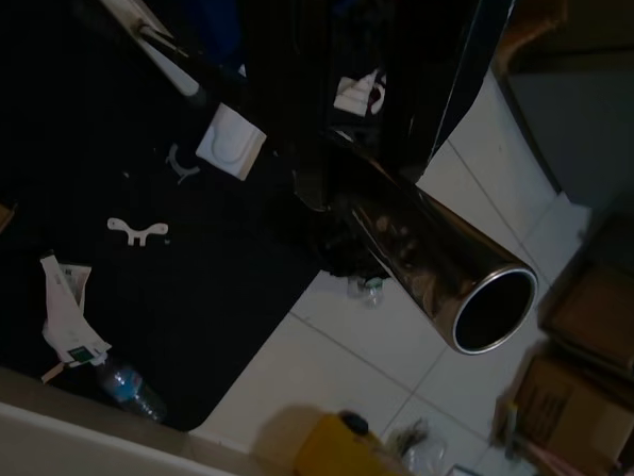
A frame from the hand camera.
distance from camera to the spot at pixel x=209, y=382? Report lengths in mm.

about 787 mm

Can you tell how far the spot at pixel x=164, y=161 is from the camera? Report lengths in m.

about 0.637 m

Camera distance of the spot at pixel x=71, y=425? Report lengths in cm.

about 62.7 cm

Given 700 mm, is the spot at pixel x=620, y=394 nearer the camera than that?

no

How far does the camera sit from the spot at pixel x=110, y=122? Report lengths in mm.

about 592 mm

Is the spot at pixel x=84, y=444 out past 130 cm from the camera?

no

